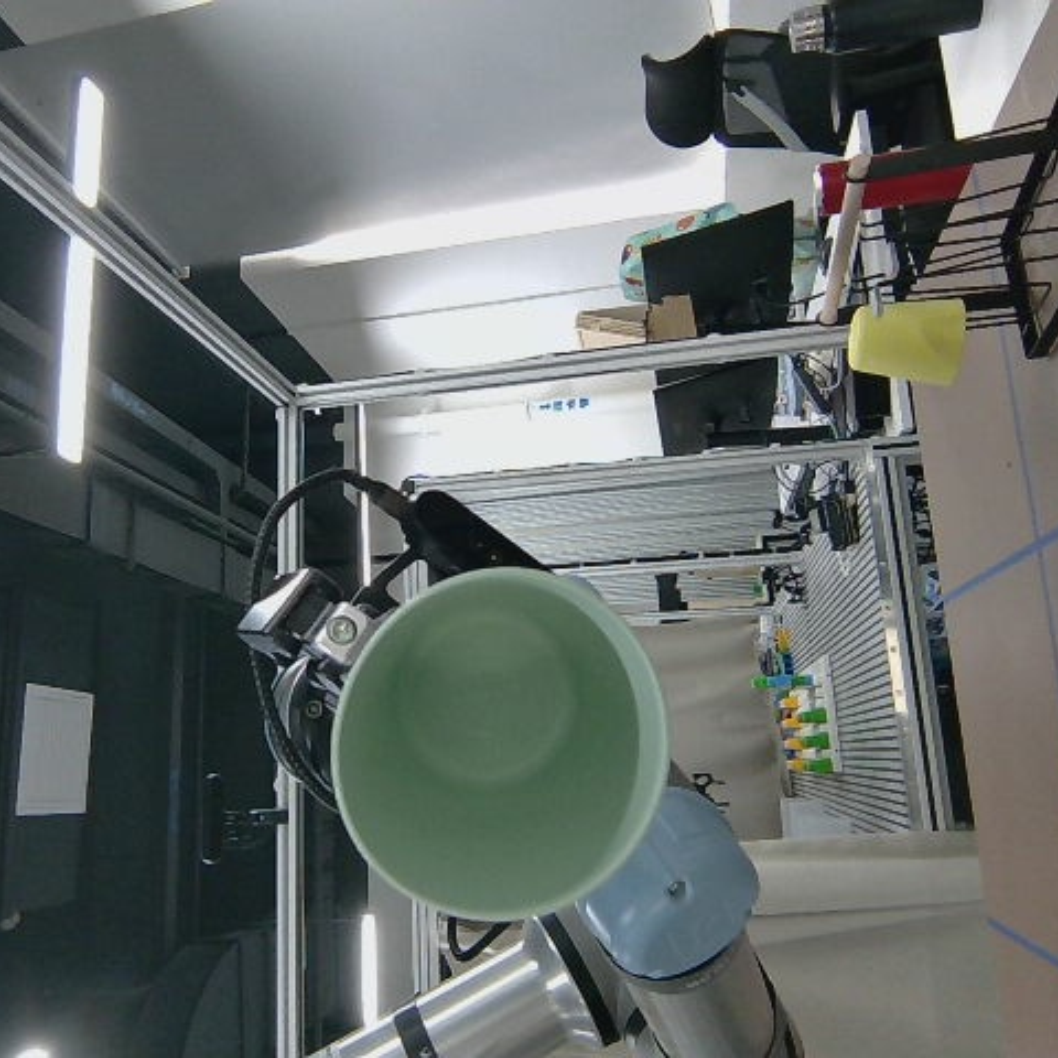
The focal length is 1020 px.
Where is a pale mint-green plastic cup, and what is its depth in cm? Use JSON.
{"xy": [499, 739], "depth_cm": 30.4}
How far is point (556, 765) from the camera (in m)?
0.293
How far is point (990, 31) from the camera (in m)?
1.261
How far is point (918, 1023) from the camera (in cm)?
166.7
